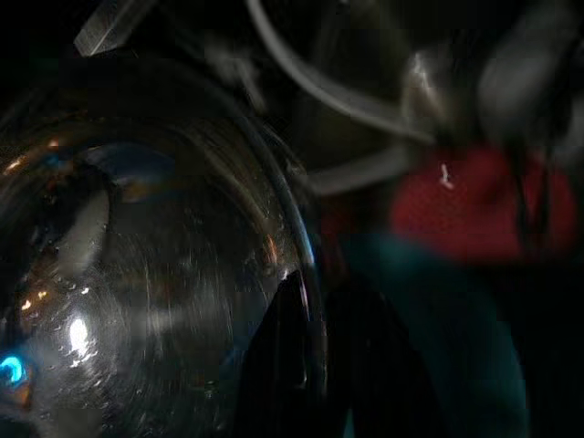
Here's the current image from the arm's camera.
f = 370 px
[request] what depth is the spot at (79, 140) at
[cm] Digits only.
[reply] 15.9
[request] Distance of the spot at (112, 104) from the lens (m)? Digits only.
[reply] 0.145
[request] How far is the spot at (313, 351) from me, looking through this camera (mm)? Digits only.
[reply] 77
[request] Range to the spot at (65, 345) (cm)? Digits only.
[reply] 16.2
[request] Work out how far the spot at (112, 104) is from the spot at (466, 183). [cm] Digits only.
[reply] 45.1
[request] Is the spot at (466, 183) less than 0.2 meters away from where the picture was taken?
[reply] no
